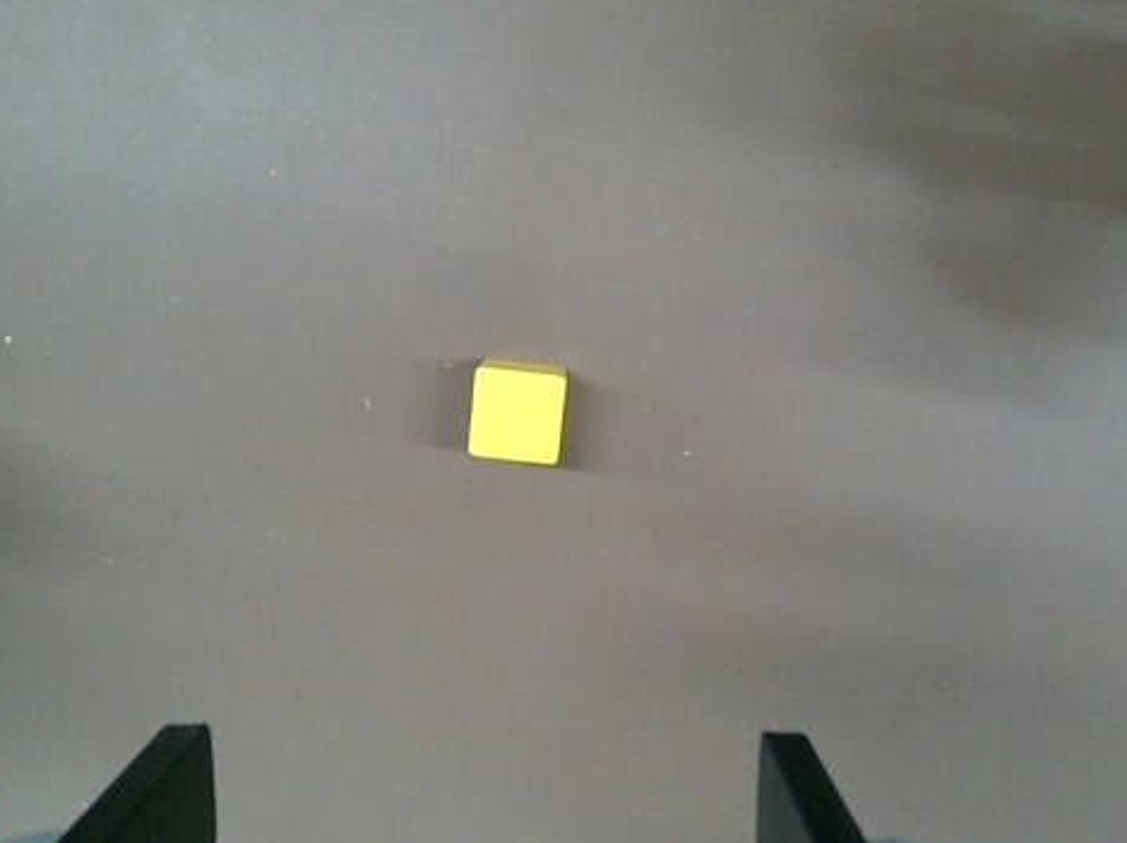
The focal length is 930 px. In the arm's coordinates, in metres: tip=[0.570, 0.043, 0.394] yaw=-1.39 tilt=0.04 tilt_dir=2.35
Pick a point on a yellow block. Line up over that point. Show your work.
Yellow block: pixel (520, 395)
Spot straight below the gripper: (549, 438)
Gap right in the image ≈ -0.015 m
Gap up in the image ≈ 0.024 m
Image right, in the arm's axes = (cos(yaw), sin(yaw)) = (cos(-1.39), sin(-1.39)) = (0.180, -0.984)
Image up, in the arm's axes = (-sin(yaw), cos(yaw)) = (0.984, 0.180)
Move = gap right · image right + gap up · image up = -0.015 · (0.180, -0.984) + 0.024 · (0.984, 0.180) = (0.021, 0.019) m
Target = tip + move = (0.570, 0.043) + (0.021, 0.019) = (0.591, 0.062) m
Distance to move = √(0.021² + 0.019²) = 0.028 m
Already lined up (within 0.02 m)? 0.028 ≥ 0.02, so no
